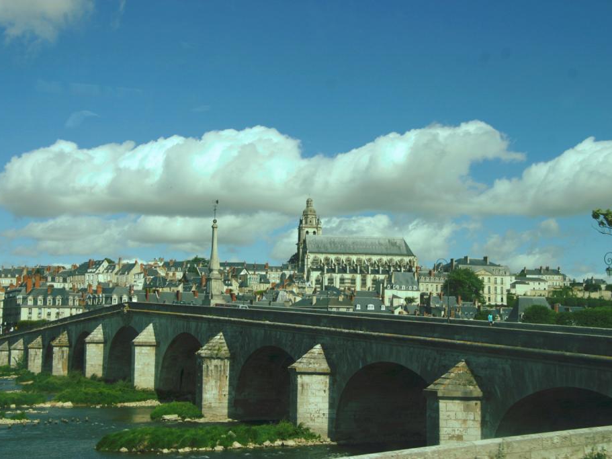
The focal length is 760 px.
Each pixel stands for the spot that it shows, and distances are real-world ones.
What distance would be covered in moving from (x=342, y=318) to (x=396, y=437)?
17.1 feet

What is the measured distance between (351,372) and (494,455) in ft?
51.2

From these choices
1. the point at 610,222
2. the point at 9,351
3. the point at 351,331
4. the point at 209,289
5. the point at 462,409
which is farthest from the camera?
the point at 9,351

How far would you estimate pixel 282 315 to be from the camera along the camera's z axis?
114 feet

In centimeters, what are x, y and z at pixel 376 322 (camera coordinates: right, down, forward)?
(254, 335, 2751)

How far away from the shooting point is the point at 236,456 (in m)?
28.2

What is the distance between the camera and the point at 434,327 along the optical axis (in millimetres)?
24406

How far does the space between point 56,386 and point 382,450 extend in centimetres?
3363

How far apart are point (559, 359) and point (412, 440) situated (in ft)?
40.1

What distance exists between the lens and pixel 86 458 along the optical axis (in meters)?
28.7

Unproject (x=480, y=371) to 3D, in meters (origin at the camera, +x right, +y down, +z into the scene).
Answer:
(4.97, 4.06, 21.76)

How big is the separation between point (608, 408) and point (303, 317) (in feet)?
45.3

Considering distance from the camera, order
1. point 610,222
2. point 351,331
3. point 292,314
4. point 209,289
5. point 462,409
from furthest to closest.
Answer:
point 209,289
point 610,222
point 292,314
point 351,331
point 462,409

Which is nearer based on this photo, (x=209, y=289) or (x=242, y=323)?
(x=242, y=323)

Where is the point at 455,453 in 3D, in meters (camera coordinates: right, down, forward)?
(2.47, 3.72, 12.65)

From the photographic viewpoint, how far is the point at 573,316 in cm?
6072

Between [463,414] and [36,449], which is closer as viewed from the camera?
[463,414]

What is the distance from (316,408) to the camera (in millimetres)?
29477

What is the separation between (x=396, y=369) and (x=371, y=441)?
9.97ft

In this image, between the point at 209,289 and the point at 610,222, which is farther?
the point at 209,289

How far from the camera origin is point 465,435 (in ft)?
70.3

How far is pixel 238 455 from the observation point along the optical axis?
93.2 ft

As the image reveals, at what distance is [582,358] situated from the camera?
18254 mm
